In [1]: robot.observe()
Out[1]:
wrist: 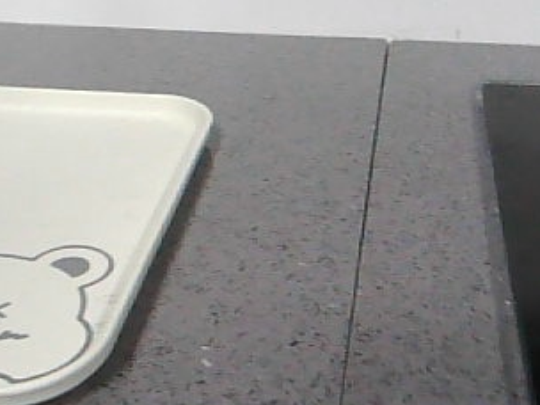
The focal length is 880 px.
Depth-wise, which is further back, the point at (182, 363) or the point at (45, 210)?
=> point at (45, 210)
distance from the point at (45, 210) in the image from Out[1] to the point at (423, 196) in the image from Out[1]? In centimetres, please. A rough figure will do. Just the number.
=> 18
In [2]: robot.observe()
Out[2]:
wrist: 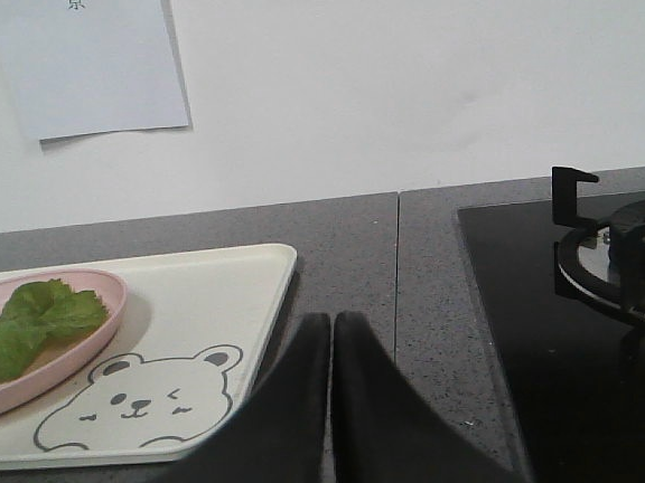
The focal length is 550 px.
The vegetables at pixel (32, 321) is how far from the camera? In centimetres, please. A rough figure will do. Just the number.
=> 42
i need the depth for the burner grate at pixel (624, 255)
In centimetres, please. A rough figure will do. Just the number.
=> 36
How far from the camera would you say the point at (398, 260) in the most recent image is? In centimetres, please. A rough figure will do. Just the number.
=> 49
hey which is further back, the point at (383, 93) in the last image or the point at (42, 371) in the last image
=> point at (383, 93) in the last image
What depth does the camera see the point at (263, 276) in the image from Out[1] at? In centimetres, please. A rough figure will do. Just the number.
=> 37
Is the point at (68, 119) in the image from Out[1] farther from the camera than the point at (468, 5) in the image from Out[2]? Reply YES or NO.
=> NO
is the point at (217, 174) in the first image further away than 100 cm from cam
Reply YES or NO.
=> NO
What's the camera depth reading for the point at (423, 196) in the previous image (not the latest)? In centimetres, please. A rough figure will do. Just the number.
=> 43
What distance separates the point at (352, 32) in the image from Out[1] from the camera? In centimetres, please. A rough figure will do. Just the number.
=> 67
